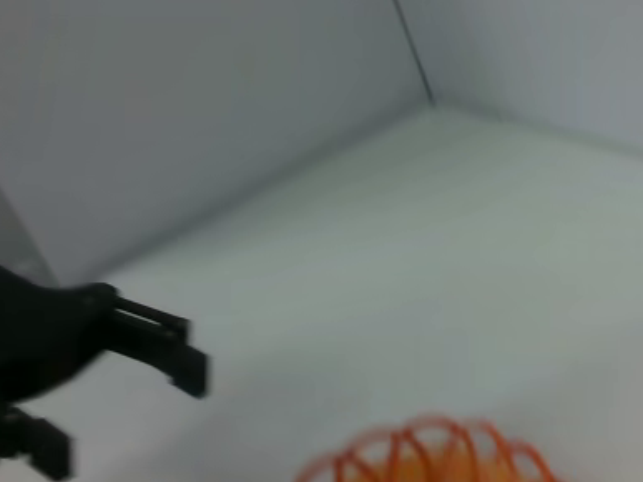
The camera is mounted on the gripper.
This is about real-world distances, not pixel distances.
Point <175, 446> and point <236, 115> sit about 37.7 cm from each other.
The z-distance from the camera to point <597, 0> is 64.0 cm.
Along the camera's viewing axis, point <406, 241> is 72.1 cm out.
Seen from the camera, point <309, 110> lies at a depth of 92.9 cm.
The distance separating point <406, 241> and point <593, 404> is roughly 25.2 cm.
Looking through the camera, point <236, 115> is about 90.4 cm away.
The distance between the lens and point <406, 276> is 67.7 cm.
